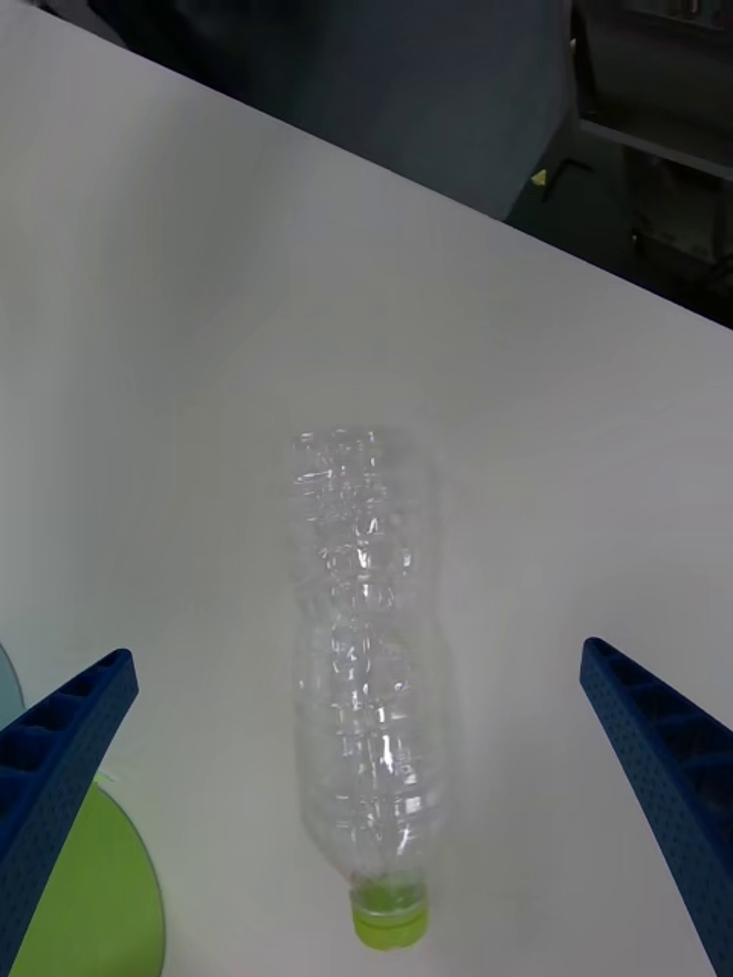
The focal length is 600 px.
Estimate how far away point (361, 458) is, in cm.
28.2
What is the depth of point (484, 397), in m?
0.250
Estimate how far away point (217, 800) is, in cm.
33.2
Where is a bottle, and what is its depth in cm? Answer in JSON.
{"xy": [368, 672], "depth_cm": 28.3}
